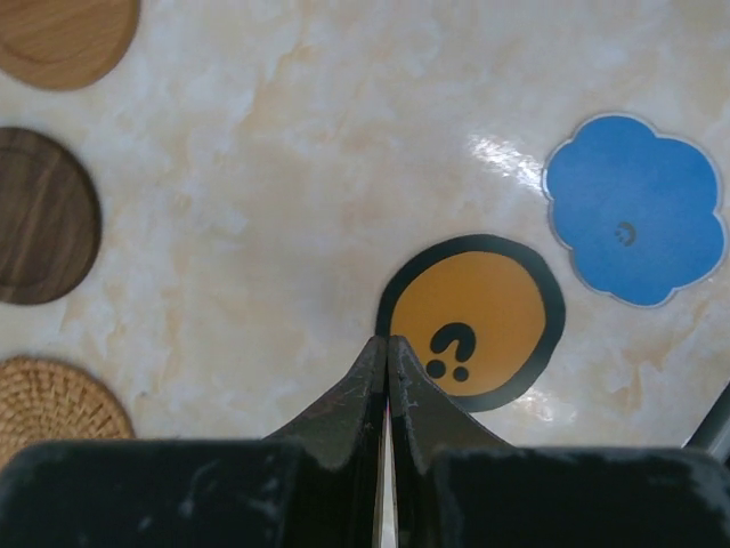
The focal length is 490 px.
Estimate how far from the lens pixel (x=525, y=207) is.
It's about 22.2 cm away.
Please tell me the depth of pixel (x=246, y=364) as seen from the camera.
25.5 cm, roughly.
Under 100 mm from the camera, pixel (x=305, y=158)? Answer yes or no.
No
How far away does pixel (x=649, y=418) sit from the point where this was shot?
Roughly 22.1 cm from the viewpoint.
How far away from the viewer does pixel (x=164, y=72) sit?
24.6 cm from the camera.
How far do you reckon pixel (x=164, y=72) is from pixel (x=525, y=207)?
Around 18.4 cm.
